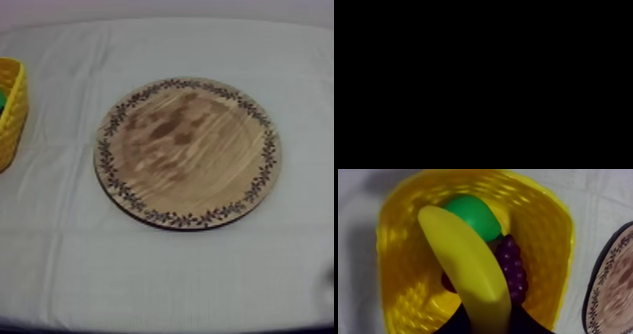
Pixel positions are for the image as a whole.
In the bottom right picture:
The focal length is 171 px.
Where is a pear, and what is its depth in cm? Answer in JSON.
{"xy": [471, 215], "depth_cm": 19.2}
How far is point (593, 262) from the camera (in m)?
0.286
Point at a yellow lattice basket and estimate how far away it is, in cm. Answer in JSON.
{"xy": [546, 253], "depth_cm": 19.0}
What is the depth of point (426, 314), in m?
0.216
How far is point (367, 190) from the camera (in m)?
0.225
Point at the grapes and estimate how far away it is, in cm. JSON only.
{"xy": [513, 267], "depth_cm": 19.8}
